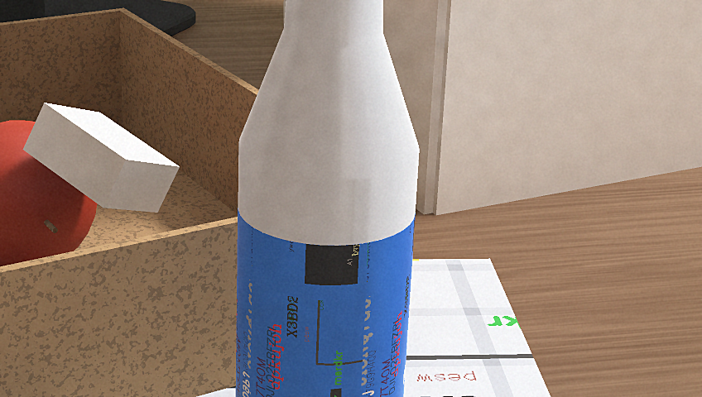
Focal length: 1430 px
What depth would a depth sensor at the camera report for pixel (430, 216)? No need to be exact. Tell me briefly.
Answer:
Around 77 cm.
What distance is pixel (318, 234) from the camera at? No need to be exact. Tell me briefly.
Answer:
Roughly 46 cm from the viewpoint.
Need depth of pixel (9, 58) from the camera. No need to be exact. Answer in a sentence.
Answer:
It's about 81 cm away.
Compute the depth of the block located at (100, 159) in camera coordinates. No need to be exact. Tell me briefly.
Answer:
61 cm from the camera.
